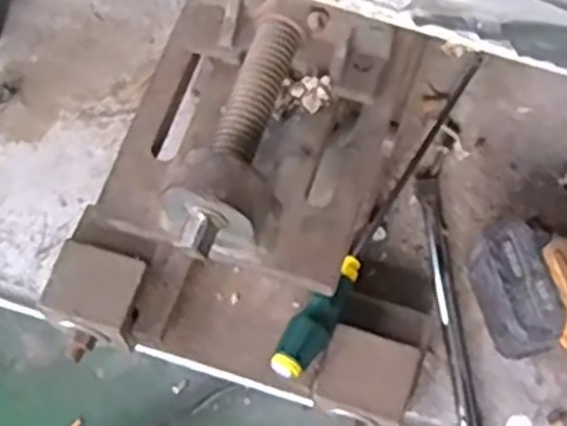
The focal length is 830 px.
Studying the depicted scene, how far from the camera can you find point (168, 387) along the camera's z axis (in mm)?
1285

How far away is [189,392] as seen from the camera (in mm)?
1277

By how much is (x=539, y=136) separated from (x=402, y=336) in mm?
283

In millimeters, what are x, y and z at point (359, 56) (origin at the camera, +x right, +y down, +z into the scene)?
(54, -110, 589)

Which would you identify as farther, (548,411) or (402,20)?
(548,411)

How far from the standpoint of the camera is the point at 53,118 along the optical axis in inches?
34.68

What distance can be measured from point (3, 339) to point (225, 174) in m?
0.97

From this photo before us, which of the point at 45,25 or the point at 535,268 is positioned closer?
the point at 535,268

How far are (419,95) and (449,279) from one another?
0.684 ft

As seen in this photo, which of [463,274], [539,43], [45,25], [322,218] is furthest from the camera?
[45,25]

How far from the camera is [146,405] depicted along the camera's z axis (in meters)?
1.28

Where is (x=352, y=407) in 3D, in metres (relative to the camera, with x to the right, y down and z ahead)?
(0.060, 0.168, 0.709)

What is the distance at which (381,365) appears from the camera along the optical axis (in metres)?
0.72

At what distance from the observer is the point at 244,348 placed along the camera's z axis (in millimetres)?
766

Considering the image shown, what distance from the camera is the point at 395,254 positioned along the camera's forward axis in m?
0.81

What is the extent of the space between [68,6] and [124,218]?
1.487 ft

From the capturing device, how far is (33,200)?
2.768ft

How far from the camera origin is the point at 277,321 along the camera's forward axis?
30.50 inches

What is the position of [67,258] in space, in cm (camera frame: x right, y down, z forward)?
(-19.3, 4.1, 75.3)

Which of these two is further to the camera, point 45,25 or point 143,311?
point 45,25

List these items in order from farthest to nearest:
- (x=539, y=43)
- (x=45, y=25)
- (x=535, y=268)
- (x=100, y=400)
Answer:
(x=100, y=400) → (x=45, y=25) → (x=535, y=268) → (x=539, y=43)

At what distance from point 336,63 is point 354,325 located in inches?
9.88

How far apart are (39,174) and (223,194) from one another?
41.9cm
